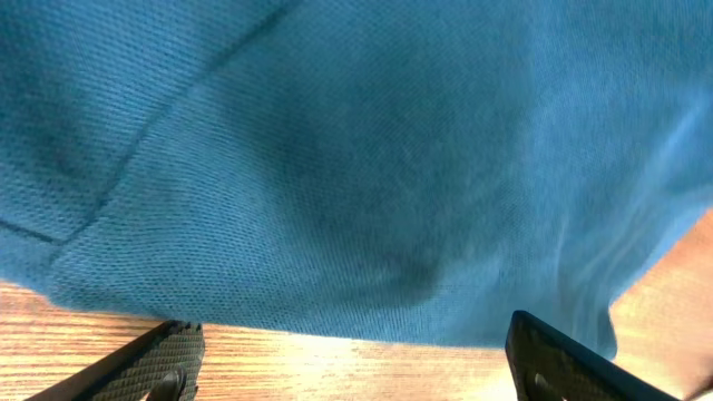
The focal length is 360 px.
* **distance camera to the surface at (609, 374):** 2.4 inches
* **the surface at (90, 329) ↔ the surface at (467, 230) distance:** 4.0 inches
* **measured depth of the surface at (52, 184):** 2.6 inches
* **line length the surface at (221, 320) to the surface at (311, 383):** 2.1 inches
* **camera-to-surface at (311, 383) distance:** 4.9 inches
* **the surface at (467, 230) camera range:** 4.4 inches
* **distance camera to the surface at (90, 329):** 3.3 inches
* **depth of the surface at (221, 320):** 3.5 inches
